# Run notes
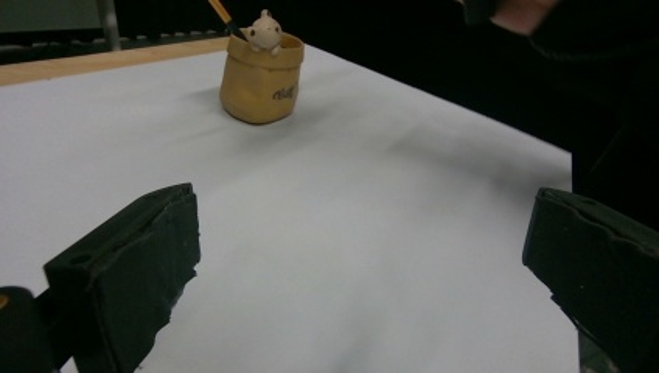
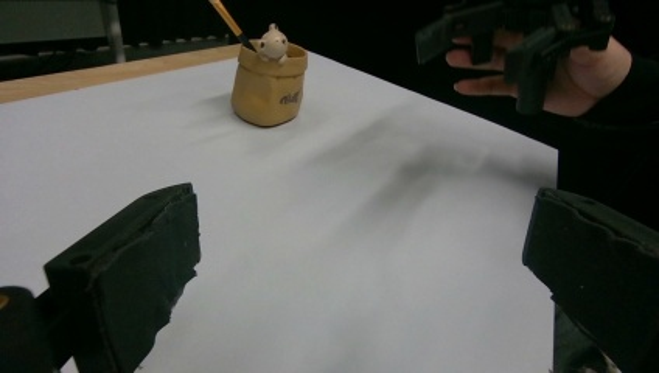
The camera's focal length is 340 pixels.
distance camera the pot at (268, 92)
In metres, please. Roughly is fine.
0.36
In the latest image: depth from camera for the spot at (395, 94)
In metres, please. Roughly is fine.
0.56
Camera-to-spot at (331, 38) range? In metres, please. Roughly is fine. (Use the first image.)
0.69
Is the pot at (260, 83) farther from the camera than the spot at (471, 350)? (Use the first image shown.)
yes
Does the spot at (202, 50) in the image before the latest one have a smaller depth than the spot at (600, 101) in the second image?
no
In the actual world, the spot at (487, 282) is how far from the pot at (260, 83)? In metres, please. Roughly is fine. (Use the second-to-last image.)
0.26
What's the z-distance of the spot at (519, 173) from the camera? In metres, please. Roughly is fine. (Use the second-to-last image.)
0.39
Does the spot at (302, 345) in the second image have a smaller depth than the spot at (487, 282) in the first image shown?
yes
